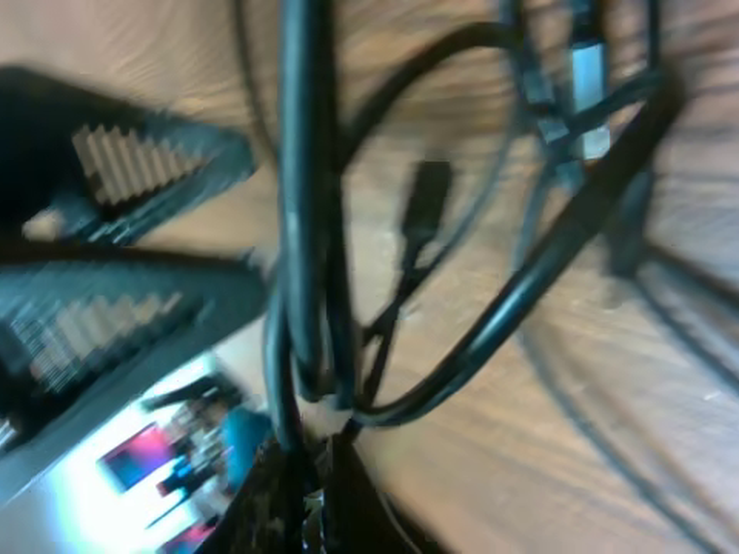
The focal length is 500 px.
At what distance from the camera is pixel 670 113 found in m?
0.115

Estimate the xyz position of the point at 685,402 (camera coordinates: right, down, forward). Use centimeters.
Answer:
(9.2, 3.7, 15.5)

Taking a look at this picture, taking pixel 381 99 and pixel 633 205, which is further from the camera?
pixel 381 99

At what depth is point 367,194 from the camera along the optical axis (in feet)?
0.746

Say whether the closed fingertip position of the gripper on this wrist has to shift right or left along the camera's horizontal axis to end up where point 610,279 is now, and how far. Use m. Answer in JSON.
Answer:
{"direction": "right", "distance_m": 0.079}

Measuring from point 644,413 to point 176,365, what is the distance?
0.482ft

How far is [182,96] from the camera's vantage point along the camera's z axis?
0.347m

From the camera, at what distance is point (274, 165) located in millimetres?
288

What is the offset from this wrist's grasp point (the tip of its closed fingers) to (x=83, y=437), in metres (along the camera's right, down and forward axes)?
(-0.054, 0.001, 0.010)

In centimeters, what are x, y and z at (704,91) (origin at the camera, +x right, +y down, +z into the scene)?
(7.0, -3.9, 11.1)

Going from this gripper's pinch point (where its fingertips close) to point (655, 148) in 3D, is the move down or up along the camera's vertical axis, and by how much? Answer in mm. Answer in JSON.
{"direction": "up", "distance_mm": 63}

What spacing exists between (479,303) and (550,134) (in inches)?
3.19

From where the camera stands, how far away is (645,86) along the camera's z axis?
11.8cm

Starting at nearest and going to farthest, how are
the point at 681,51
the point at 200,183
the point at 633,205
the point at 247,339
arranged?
the point at 681,51, the point at 633,205, the point at 200,183, the point at 247,339

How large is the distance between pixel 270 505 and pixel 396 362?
231 millimetres

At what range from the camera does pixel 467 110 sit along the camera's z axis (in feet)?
0.526

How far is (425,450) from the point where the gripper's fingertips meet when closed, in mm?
245

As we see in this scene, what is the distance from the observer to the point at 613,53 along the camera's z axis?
0.120m

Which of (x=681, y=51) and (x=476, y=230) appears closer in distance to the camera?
(x=681, y=51)

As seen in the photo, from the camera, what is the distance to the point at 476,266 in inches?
7.69

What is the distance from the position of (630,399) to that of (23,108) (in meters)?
0.206

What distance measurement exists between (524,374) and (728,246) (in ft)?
0.321

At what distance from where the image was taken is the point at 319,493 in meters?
0.071

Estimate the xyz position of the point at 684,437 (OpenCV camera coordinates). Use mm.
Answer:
(96, 49, 162)

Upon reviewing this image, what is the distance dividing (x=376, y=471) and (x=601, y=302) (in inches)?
12.63

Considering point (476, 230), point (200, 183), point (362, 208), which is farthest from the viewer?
point (362, 208)

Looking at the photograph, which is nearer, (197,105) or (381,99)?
(381,99)
